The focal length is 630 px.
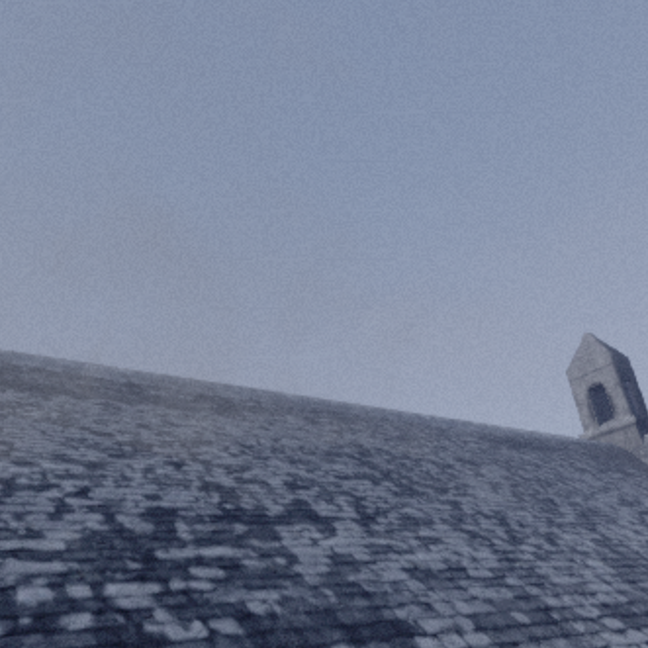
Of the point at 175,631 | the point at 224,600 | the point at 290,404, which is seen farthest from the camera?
the point at 290,404

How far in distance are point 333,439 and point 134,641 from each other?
7.33 metres

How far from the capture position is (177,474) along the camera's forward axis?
7843mm

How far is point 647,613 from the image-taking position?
803 cm

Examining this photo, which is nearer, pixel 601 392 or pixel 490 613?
pixel 490 613

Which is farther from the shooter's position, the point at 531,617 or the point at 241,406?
the point at 241,406

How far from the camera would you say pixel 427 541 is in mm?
8028

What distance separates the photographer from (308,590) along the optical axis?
593 cm

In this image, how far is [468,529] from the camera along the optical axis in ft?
29.2

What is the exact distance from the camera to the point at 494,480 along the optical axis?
11.9m

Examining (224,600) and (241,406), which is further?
(241,406)

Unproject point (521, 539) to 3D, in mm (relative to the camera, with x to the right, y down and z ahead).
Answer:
(2905, 3269, 9187)

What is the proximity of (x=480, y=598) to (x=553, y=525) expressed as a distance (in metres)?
3.88

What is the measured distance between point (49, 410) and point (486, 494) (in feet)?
24.1

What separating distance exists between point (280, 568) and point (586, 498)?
865 cm

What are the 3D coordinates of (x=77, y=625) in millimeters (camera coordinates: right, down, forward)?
(-1876, 2311, 4446)

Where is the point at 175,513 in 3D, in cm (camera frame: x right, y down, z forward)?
(-168, 217, 674)

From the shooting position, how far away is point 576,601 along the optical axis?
768 centimetres

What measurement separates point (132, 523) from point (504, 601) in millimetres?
4289

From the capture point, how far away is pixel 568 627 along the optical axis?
6.95 m

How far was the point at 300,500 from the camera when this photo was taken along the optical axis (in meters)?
8.18

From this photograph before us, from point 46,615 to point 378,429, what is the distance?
9.50 meters

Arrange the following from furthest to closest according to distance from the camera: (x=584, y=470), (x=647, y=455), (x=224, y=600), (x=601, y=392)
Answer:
1. (x=601, y=392)
2. (x=647, y=455)
3. (x=584, y=470)
4. (x=224, y=600)
